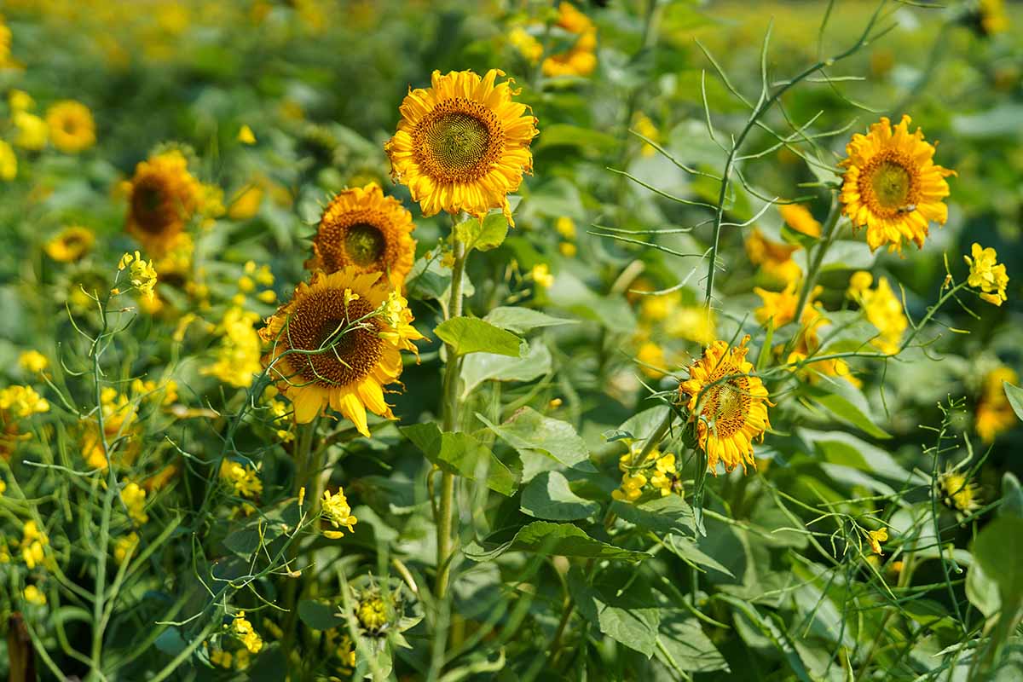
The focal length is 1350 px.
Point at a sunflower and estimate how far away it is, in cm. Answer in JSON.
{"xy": [339, 344], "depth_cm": 95.3}
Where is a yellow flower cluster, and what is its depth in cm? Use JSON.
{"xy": [880, 310], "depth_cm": 118.0}
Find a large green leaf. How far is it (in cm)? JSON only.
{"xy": [548, 544], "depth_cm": 91.0}
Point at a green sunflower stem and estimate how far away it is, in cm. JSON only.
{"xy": [450, 426], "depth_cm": 99.7}
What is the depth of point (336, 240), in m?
1.006
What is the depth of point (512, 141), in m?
0.936
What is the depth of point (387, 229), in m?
0.999
